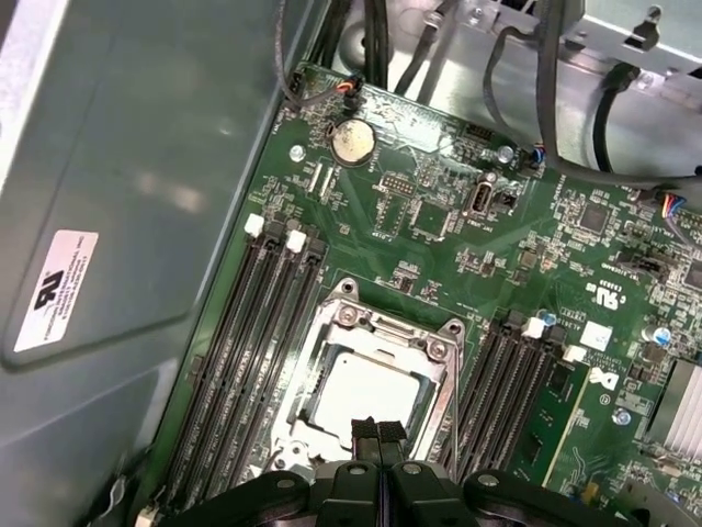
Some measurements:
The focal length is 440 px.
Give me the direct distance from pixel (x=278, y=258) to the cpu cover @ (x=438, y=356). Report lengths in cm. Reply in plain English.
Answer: Measured point to point, pixel (x=278, y=258) and the cpu cover @ (x=438, y=356) are 8.9 centimeters apart.
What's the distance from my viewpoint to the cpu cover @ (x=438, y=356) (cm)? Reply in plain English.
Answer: The camera sees the cpu cover @ (x=438, y=356) at a depth of 20.5 centimeters.
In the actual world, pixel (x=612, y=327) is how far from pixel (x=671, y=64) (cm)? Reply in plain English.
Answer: Pixel (x=612, y=327) and pixel (x=671, y=64) are 12.4 centimeters apart.
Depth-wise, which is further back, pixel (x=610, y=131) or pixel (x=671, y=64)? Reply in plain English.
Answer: Between pixel (x=610, y=131) and pixel (x=671, y=64), the greater distance from the camera belongs to pixel (x=610, y=131).
